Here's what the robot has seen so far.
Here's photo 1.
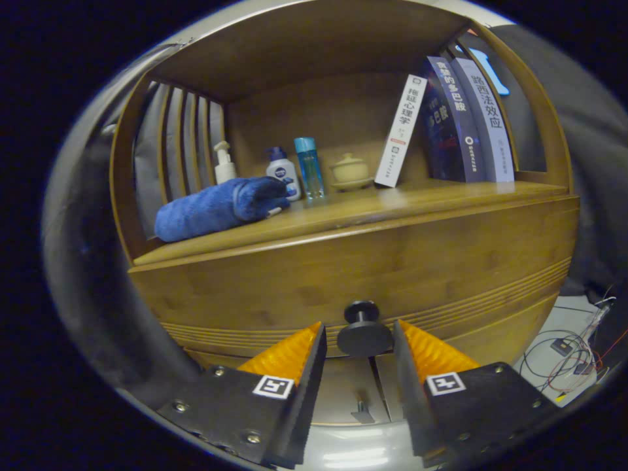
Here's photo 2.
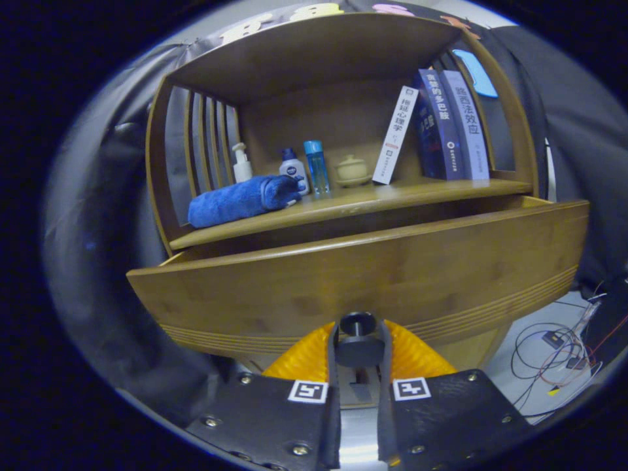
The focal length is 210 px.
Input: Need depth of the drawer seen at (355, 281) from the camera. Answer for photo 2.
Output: I'd estimate 14.1cm.
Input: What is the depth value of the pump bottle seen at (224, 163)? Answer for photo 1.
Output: About 40.7cm.
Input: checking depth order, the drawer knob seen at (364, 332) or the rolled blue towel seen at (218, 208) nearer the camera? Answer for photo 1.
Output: I'd say the drawer knob.
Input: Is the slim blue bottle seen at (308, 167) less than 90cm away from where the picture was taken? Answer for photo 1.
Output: yep
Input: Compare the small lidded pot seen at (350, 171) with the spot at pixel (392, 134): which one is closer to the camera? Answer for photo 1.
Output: I'd say the spot at pixel (392, 134).
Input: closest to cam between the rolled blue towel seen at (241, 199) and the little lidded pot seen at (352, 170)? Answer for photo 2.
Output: The nearer one is the rolled blue towel.
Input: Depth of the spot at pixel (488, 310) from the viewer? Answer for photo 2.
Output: Somewhere near 13.0cm.
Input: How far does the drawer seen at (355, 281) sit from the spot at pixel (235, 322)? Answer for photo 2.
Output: Estimated: 12.0cm.
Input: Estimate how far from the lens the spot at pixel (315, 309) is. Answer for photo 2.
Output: The spot at pixel (315, 309) sits about 15.1cm away.
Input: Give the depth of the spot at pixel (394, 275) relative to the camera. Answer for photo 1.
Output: Looks like 14.5cm.
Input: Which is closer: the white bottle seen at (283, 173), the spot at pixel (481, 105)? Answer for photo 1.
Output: The spot at pixel (481, 105), it seems.
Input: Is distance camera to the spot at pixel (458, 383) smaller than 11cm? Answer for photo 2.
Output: yep
